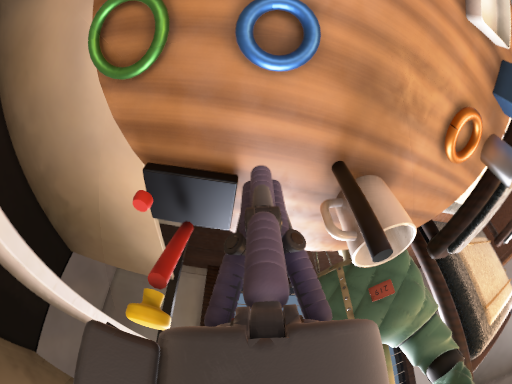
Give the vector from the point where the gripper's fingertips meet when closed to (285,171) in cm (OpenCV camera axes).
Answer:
(3.2, -2.5, 10.7)

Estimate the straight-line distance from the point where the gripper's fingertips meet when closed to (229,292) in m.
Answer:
0.069

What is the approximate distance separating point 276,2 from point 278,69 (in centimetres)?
6.3

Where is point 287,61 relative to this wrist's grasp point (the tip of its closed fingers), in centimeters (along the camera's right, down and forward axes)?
(2.3, -11.2, 1.3)

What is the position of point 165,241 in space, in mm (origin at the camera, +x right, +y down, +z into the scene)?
(-871, 476, 1749)

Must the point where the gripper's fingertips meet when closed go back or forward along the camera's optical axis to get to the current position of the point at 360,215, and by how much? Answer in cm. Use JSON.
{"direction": "forward", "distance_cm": 3.3}

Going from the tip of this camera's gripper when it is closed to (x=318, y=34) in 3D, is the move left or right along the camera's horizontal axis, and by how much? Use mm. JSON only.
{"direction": "right", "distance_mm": 49}

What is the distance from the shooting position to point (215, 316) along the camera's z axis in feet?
0.257

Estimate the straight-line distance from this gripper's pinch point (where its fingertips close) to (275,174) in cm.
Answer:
11.4

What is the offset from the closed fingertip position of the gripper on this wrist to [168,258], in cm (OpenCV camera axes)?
(-8.4, 6.1, 3.2)

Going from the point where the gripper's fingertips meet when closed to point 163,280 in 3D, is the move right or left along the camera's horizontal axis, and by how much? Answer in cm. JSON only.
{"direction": "left", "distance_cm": 8.0}

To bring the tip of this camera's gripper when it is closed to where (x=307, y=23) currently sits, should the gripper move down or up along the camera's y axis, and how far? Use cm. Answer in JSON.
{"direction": "up", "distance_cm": 14.2}

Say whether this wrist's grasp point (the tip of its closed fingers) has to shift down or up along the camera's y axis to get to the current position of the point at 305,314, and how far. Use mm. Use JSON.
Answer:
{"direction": "down", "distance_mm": 58}

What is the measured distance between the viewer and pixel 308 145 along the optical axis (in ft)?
0.711

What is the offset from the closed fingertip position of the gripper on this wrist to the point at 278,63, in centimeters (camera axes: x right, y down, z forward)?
(1.5, -11.0, 1.4)

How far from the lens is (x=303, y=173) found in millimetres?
242

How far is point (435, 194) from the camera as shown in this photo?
268 millimetres

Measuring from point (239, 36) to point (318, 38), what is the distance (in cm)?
6.8

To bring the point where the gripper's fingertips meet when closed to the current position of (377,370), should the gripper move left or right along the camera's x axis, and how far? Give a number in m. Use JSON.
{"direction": "right", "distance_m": 0.027}
